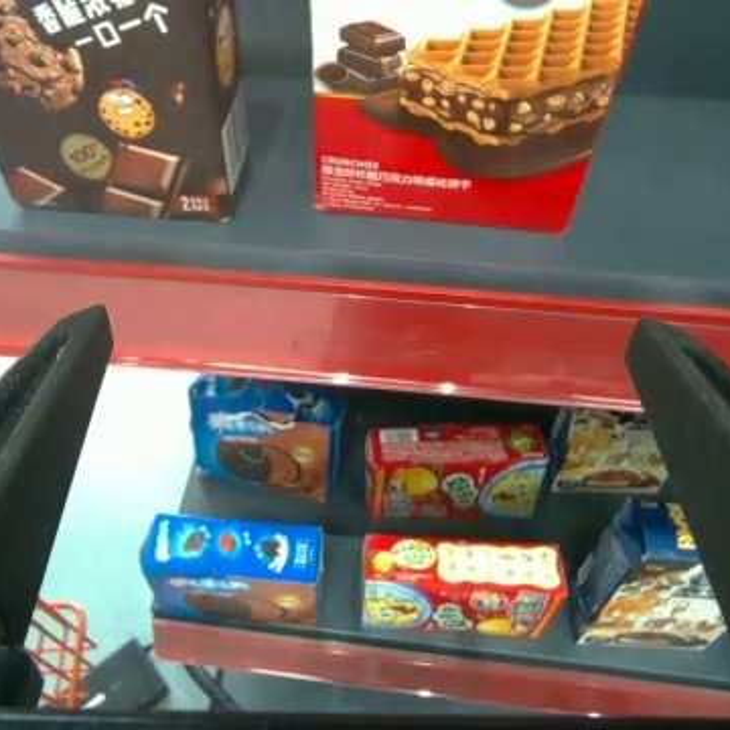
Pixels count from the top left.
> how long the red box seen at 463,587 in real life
14.2 cm
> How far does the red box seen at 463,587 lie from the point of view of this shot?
47.7 cm
